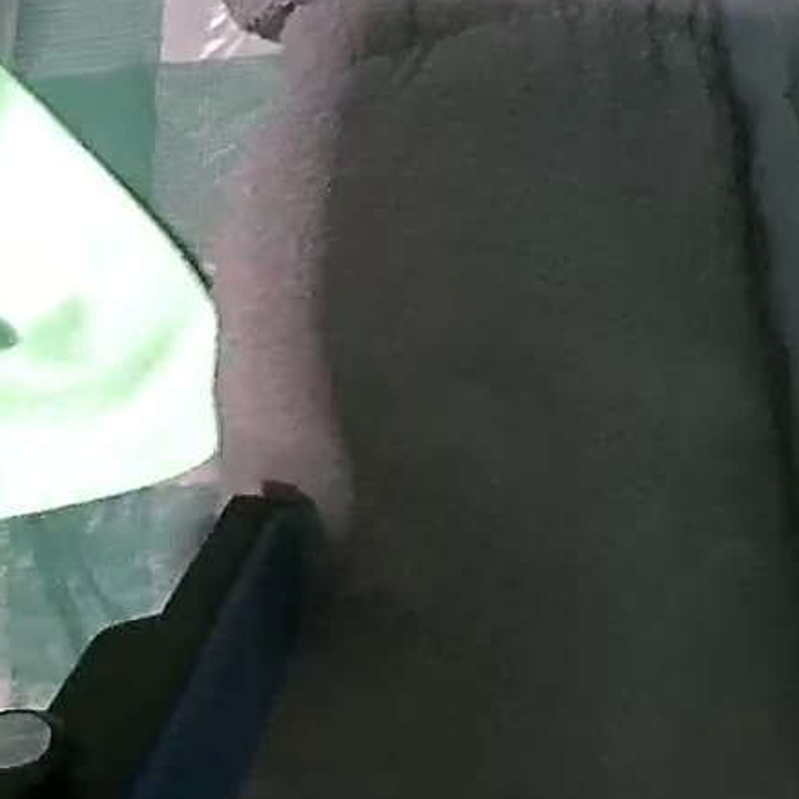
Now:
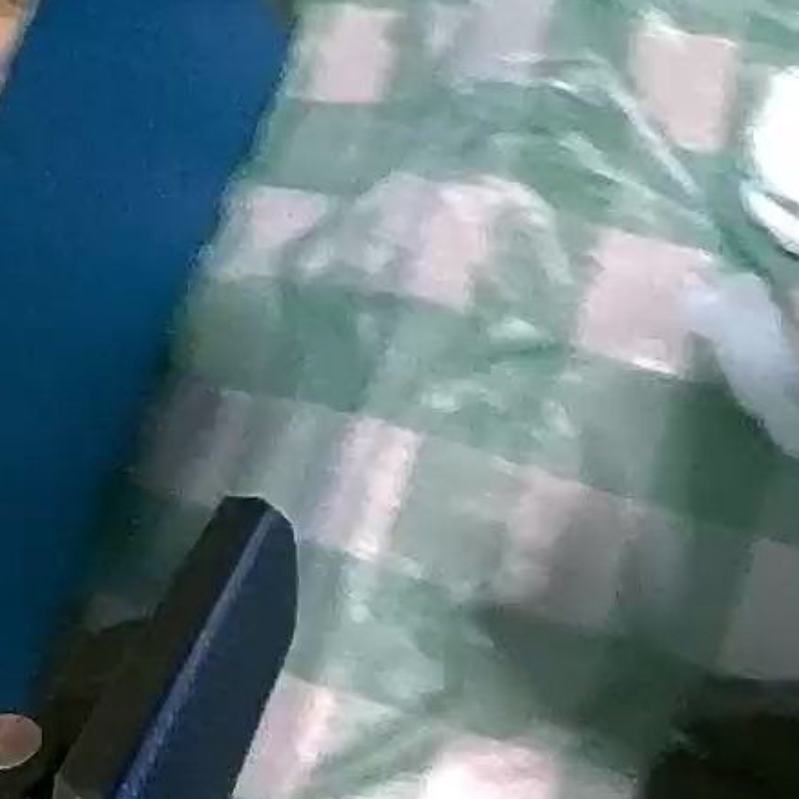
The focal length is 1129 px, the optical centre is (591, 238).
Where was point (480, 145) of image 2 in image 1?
out of view
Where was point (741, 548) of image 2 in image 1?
out of view
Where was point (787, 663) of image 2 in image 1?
out of view
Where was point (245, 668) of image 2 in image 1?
on the gripper
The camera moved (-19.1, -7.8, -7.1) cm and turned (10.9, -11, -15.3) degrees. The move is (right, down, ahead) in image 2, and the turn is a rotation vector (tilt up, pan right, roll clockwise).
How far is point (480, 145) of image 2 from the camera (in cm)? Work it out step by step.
Same point in image 1: out of view, so can't triangulate
Estimated depth ~ 30.8 cm
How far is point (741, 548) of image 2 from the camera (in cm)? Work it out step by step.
Same point in image 1: out of view, so can't triangulate
Estimated depth ~ 27.2 cm
